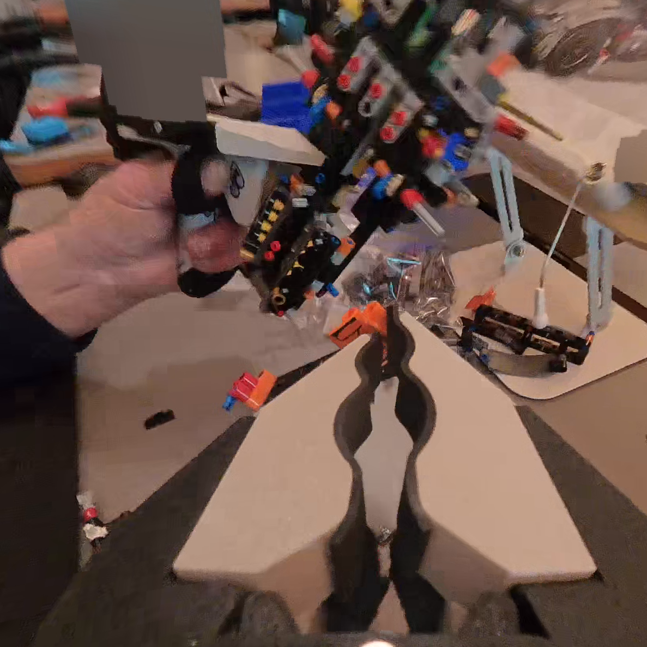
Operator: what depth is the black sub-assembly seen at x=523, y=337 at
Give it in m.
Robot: 0.376 m
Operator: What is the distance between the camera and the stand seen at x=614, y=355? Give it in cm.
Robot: 35.9 cm
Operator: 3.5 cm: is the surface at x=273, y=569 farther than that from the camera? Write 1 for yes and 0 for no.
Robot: 1
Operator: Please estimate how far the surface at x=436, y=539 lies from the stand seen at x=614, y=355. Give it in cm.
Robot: 38.3 cm
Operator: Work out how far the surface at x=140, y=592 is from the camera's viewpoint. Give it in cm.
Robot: 6.1 cm
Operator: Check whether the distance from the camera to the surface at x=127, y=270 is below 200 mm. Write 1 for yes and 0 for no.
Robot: 0
